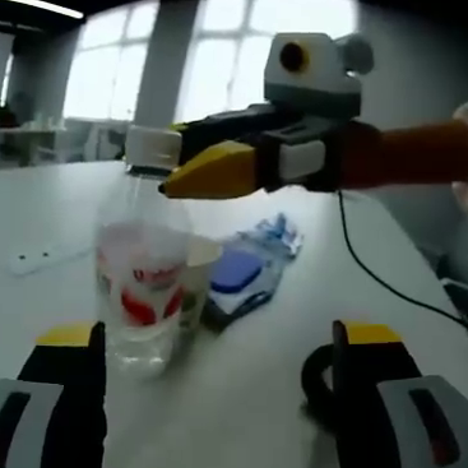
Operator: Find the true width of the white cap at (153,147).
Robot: 0.8 in
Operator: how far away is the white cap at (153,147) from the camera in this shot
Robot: 5.5 in
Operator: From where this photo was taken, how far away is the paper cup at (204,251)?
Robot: 9.4 in
